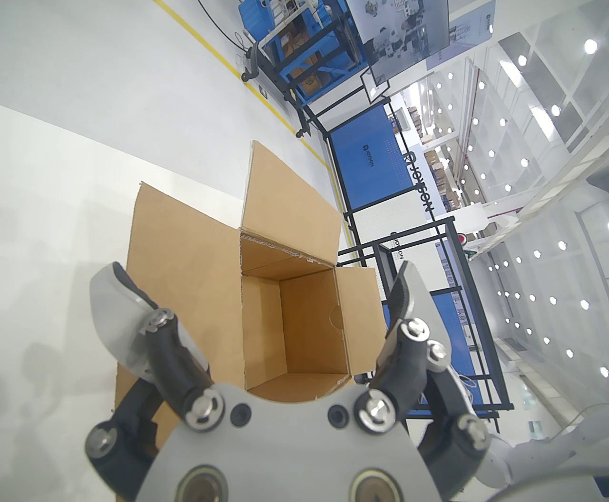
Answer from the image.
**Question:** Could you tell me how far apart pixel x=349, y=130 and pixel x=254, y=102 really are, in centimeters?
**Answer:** 204.3 centimeters

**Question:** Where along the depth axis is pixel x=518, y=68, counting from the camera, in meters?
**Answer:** 2.963 meters

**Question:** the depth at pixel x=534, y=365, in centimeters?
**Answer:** 384.3 centimeters

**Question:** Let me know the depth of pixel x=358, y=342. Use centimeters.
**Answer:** 48.0 centimeters

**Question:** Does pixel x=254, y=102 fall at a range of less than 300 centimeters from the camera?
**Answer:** Yep

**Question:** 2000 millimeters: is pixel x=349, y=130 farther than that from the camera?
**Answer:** Yep

